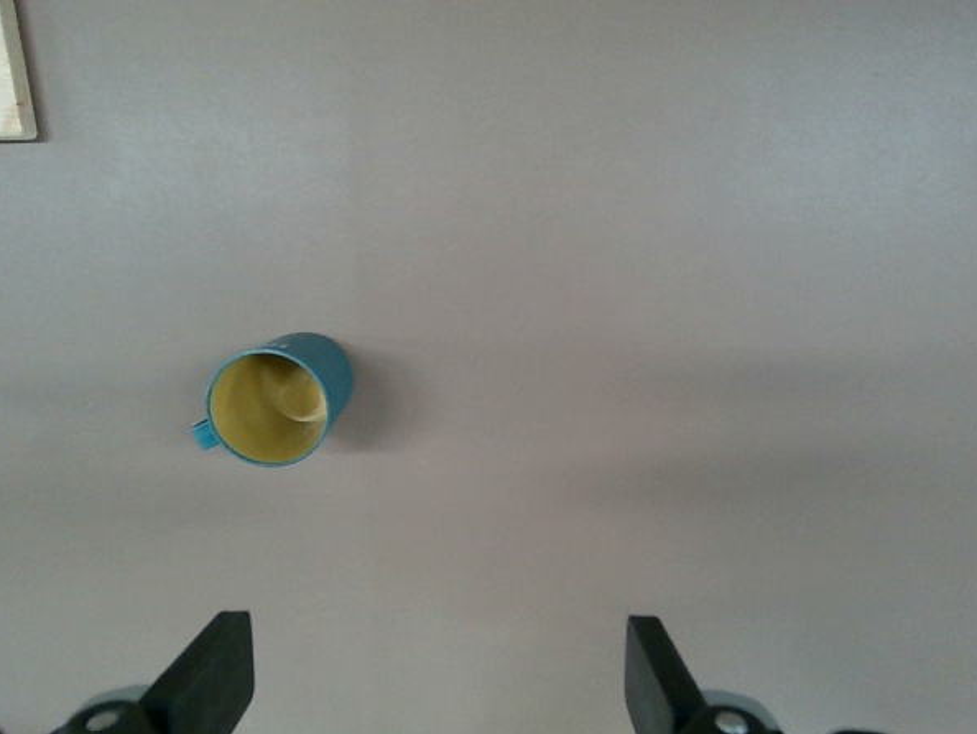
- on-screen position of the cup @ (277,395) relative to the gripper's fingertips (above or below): above
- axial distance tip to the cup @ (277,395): 35 cm
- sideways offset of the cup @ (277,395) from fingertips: left: 15 cm
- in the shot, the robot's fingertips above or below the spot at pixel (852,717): above
